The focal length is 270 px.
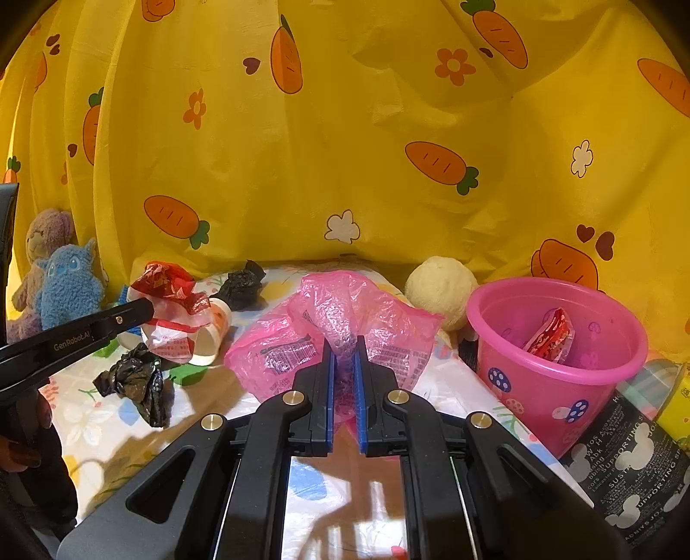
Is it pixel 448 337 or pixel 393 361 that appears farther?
pixel 448 337

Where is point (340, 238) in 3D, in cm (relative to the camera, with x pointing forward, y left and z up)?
(46.0, 0.5, 7.7)

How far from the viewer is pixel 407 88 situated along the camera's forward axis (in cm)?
41.7

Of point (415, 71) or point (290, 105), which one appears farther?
point (415, 71)

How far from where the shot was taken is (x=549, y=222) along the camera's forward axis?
15.35 inches

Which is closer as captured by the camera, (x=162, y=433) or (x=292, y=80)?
(x=162, y=433)

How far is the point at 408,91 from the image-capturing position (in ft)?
1.382

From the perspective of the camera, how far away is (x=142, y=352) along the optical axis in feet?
0.857

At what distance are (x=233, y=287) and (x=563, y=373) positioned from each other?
442mm

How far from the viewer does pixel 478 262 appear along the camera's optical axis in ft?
1.910

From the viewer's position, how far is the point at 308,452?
64 mm

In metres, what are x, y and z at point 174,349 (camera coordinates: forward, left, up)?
(0.176, 0.133, -0.053)

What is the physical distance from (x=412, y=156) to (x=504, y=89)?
27.7 centimetres

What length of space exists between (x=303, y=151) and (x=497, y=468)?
425 millimetres

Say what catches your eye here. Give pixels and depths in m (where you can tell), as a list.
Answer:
- black printed box [625, 457]
- cream ball [440, 289]: 0.436 m
- pink plastic bag [341, 319]: 0.116 m
- red wrapper [550, 338]: 0.253 m

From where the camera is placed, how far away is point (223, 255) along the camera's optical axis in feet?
1.658

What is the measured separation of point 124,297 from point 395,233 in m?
0.486

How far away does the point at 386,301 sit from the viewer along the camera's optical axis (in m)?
0.133
